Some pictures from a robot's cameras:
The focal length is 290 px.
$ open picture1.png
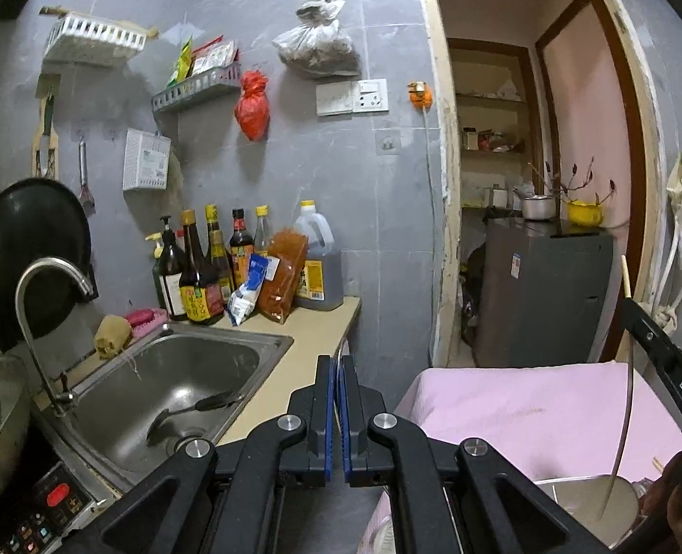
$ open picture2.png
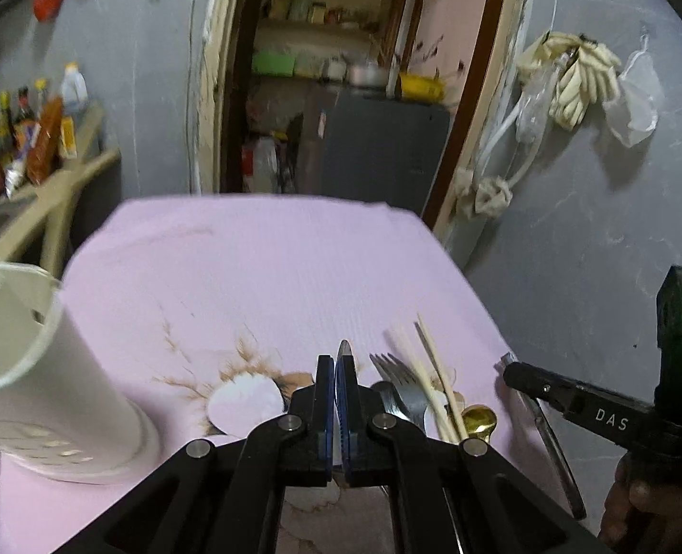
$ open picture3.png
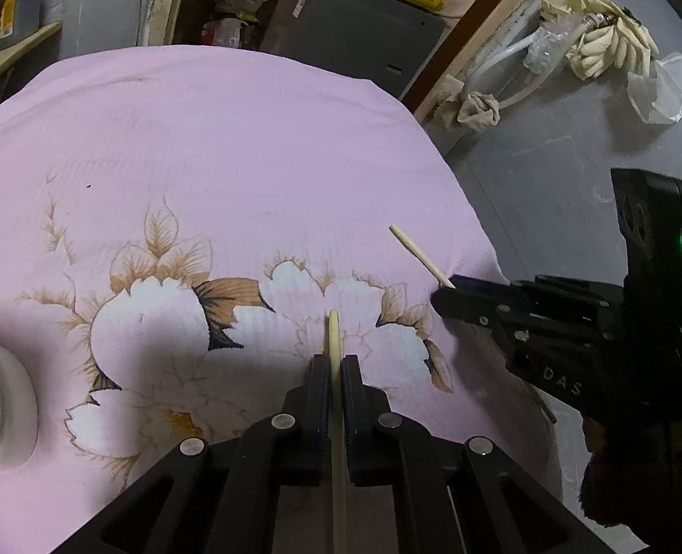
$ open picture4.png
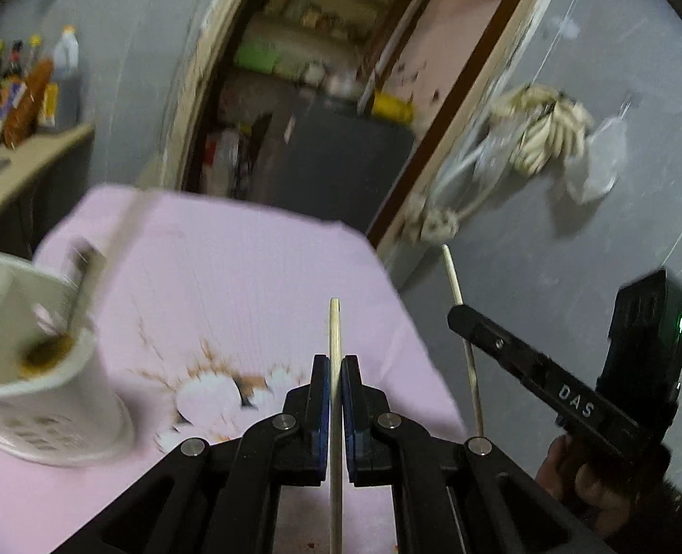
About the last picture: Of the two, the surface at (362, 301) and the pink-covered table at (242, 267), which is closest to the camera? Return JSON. {"answer": "pink-covered table at (242, 267)"}
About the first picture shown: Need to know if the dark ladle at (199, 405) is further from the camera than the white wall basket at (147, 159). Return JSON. {"answer": false}
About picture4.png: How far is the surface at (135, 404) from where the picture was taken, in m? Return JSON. {"answer_m": 0.164}
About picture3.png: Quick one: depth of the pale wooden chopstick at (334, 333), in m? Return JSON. {"answer_m": 0.129}
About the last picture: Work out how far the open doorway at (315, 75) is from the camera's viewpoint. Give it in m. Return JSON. {"answer_m": 1.498}
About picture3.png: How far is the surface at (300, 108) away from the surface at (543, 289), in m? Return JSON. {"answer_m": 0.224}
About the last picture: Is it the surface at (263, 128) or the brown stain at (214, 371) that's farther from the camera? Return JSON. {"answer": "surface at (263, 128)"}
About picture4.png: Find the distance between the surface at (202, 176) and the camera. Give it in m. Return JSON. {"answer_m": 1.430}
